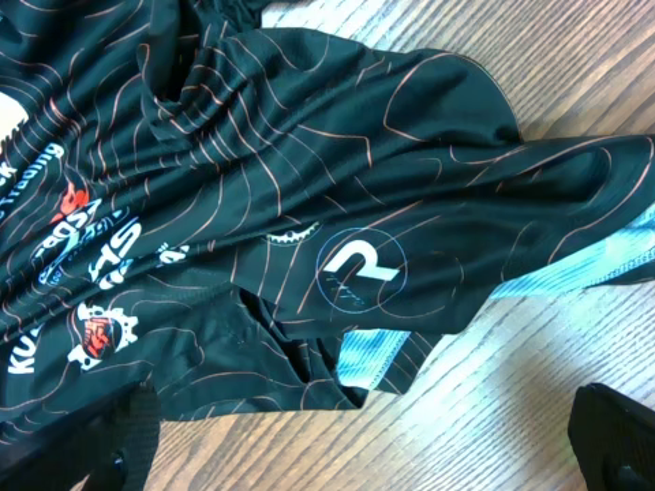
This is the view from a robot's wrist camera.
[request] Report the depth value at pixel (565, 216). (Unit: millimetres)
[reply] 189 millimetres
[request] Report the depth value at pixel (535, 303). (Unit: millimetres)
[reply] 234 millimetres
[request] Report the depth value at pixel (213, 255). (Unit: millimetres)
[reply] 231 millimetres
[request] Report the depth value at pixel (565, 454). (Unit: millimetres)
[reply] 259 millimetres
[request] Report the depth value at pixel (221, 229). (Unit: millimetres)
[reply] 224 millimetres
[request] Report the depth value at pixel (612, 314). (Unit: millimetres)
[reply] 230 millimetres
[request] What's the range from the camera to pixel (6, 250), in millimetres?
[reply] 257 millimetres
